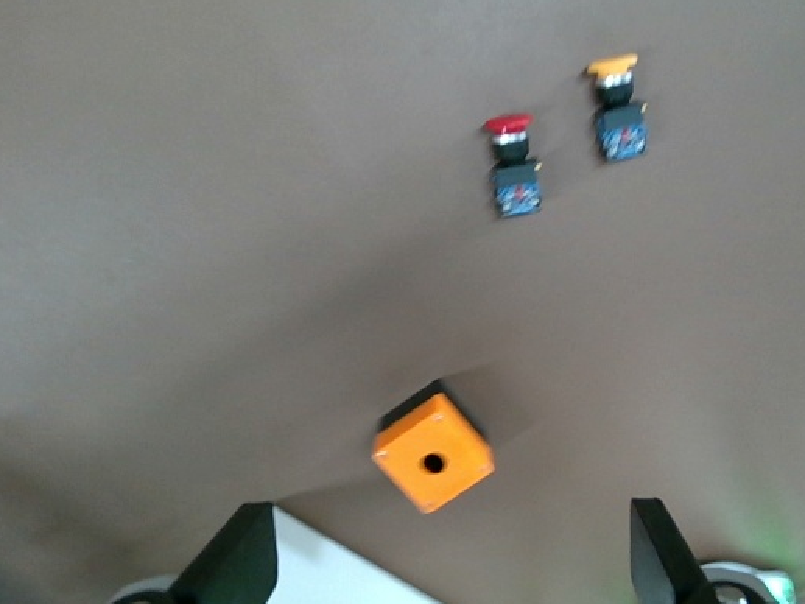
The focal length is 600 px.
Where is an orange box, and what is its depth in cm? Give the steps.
Pixel: (432, 452)
Edges: (393, 480), (469, 419)
Apparent size = sqrt((469 - 393)^2 + (480 - 419)^2) = 97 px
True size: about 8.4 cm
Depth = focal length * true size / apparent size = 600 * 8.4 / 97 = 52.0 cm
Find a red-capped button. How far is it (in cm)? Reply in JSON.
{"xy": [505, 125], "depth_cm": 47.0}
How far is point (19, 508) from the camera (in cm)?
56.2
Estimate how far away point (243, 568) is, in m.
0.130
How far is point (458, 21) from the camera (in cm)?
46.8
